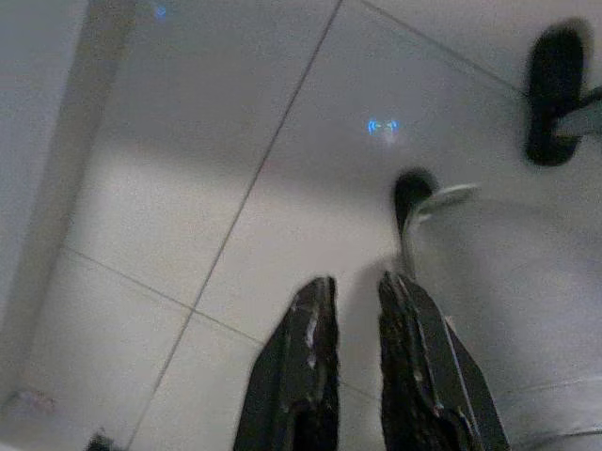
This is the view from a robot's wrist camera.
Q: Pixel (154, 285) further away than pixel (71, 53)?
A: Yes.
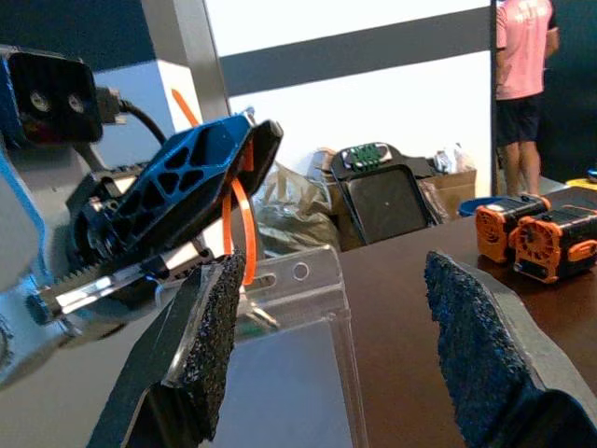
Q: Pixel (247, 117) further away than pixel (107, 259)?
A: No.
